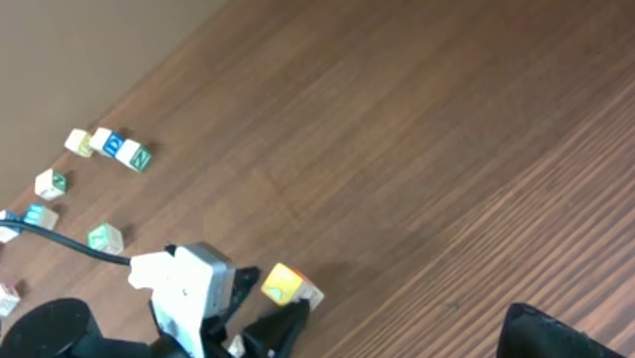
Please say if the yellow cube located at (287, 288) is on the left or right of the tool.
Right.
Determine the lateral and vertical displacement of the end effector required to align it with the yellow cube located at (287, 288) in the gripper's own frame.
Right 1.3in; down 9.3in.
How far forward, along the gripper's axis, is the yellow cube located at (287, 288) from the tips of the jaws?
11.2in.
